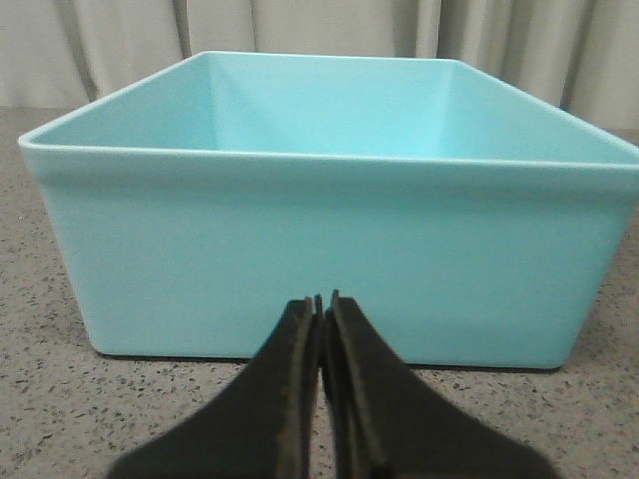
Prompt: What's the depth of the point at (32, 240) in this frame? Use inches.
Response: Looking through the camera, the point at (32, 240) is about 13.0 in away.

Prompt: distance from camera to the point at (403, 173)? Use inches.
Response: The point at (403, 173) has a depth from the camera of 7.0 in.

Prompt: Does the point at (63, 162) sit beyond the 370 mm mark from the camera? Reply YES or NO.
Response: NO.

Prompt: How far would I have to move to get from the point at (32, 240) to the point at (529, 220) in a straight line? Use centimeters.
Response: A string stretched from the point at (32, 240) to the point at (529, 220) would measure 30.9 cm.

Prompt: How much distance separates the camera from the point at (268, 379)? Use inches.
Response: In this image, the depth of the point at (268, 379) is roughly 3.2 in.

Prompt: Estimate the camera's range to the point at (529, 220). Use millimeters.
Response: The point at (529, 220) has a depth from the camera of 187 mm.

